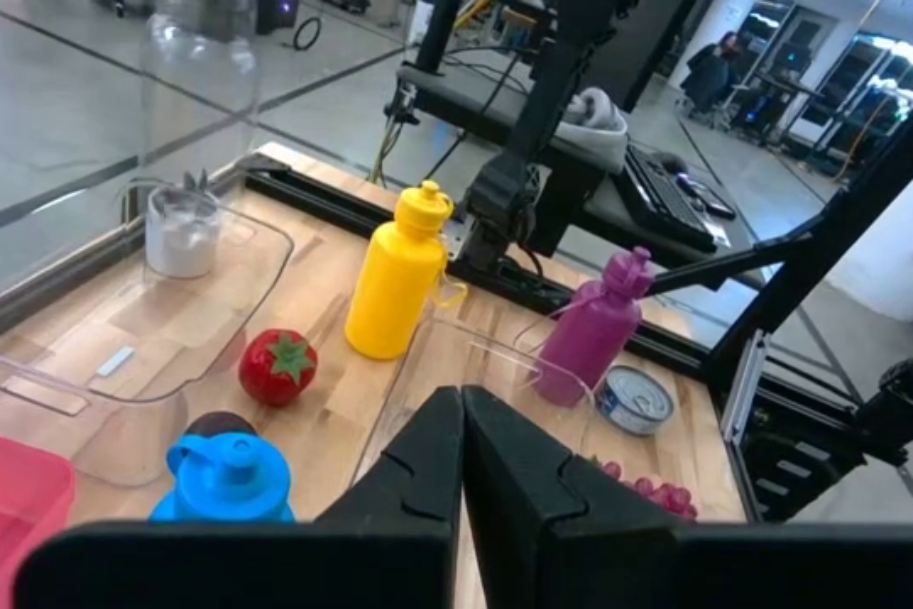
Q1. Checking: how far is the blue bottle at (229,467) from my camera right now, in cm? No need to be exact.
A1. 22 cm, roughly.

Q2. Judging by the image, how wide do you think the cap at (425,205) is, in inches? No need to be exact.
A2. Something like 2 in.

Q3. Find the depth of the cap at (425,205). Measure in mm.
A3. I'd say 501 mm.

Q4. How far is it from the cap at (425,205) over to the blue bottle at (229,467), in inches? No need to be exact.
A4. About 13 in.

